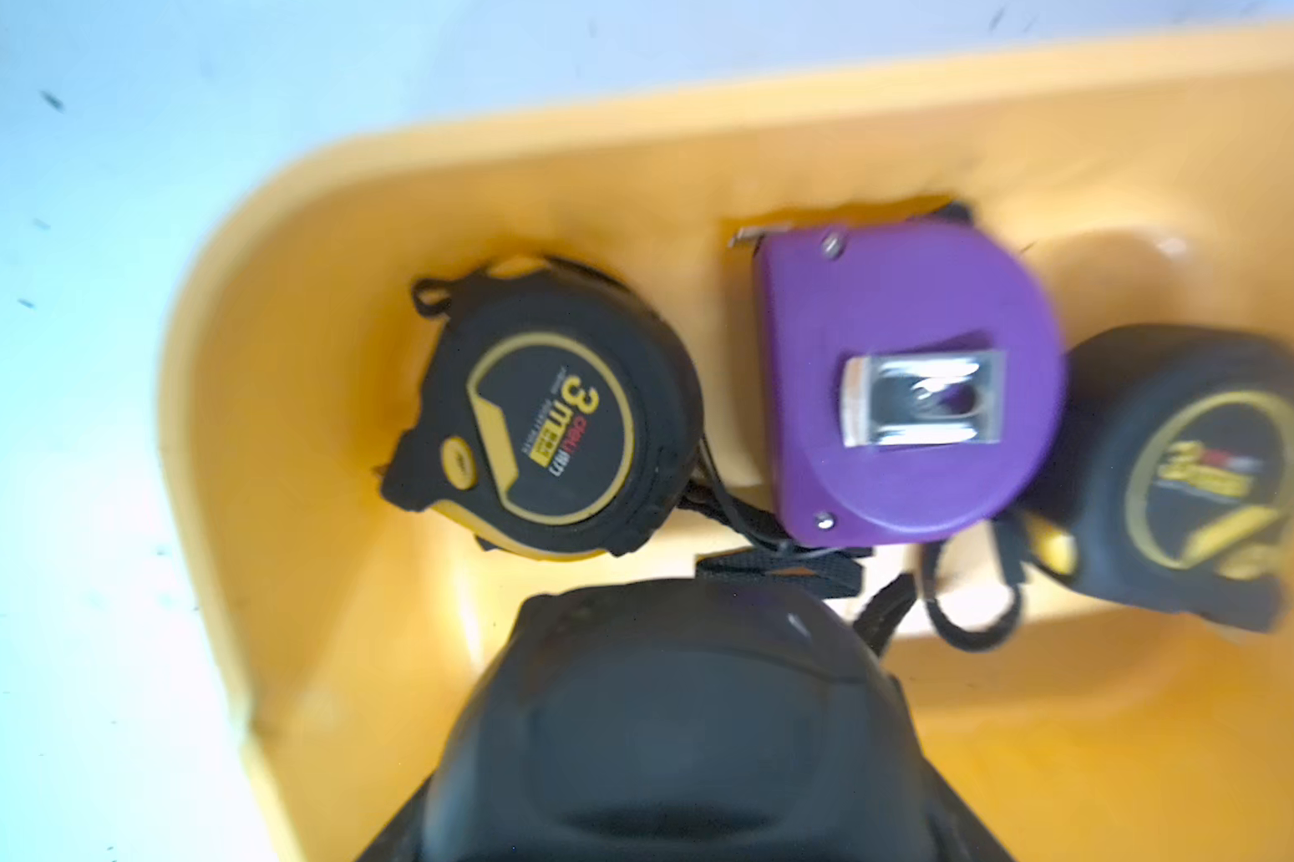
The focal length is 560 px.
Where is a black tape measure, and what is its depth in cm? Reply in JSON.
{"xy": [551, 442], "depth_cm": 11.9}
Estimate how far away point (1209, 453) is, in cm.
12.0
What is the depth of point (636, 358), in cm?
11.3
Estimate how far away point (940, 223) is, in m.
0.119
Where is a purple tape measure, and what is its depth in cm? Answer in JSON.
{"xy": [914, 337], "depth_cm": 12.1}
